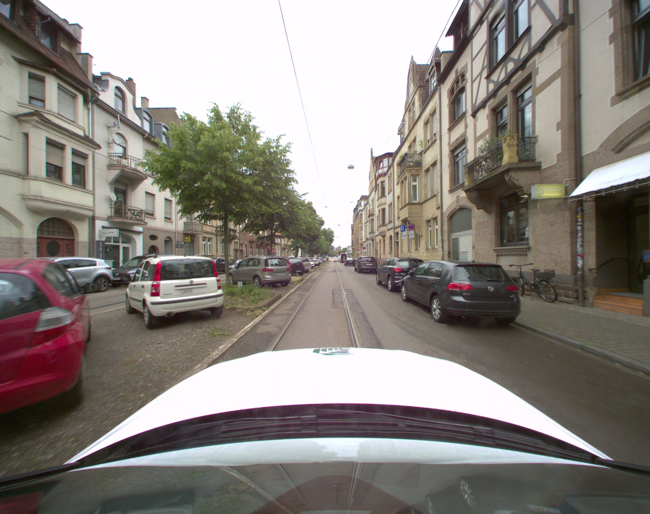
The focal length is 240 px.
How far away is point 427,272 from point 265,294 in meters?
5.31

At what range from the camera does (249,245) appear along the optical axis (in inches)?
1736

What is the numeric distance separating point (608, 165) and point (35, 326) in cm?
1043

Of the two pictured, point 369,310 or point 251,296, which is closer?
point 369,310

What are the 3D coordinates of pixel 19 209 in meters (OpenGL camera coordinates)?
(-14.85, 2.18, -11.67)

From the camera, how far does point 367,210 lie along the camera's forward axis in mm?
48845

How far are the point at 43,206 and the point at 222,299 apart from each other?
13732 millimetres

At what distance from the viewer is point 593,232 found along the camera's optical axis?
6.35 m

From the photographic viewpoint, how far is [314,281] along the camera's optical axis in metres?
15.0

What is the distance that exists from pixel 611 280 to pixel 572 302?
3.18ft

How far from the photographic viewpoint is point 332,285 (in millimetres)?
12350

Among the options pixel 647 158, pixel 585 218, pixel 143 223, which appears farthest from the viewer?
pixel 143 223

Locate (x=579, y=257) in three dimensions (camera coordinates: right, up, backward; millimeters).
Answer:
(6834, -57, -6637)

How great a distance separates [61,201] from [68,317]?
16227mm

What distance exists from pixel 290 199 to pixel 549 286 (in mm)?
9166

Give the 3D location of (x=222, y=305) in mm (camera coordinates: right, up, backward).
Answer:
(-2639, -1206, -5966)

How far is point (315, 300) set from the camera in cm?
829

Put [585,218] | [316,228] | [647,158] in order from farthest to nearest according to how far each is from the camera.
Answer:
1. [316,228]
2. [585,218]
3. [647,158]

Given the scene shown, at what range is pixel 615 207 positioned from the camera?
6.31 metres

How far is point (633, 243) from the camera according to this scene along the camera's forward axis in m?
6.80

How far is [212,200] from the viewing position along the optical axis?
914 centimetres

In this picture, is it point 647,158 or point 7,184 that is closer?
point 647,158
